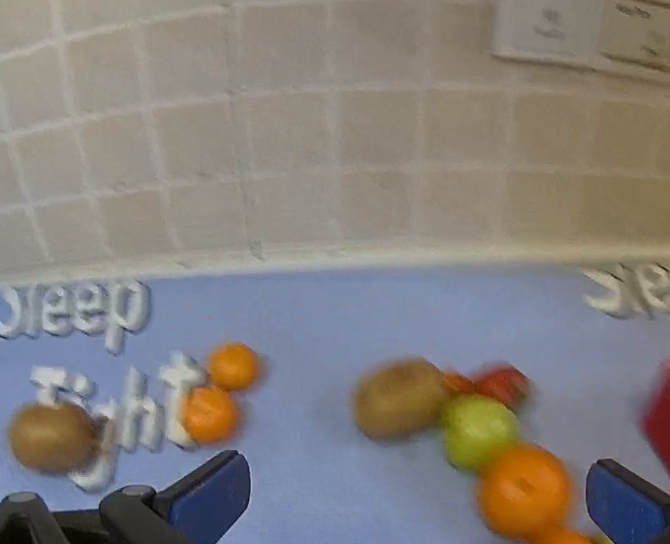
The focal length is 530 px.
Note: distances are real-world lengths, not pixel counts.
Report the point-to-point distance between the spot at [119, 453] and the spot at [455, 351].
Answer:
~11.1 inches
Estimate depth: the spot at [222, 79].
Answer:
It's 17.0 inches away.
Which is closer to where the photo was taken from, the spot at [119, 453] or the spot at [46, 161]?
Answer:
It's the spot at [119, 453].
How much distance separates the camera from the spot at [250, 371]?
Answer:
It's roughly 16.1 inches from the lens.
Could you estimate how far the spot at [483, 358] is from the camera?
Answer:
Around 16.5 inches.
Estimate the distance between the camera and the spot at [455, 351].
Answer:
16.8 inches from the camera.
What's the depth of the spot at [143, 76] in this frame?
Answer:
About 17.1 inches.
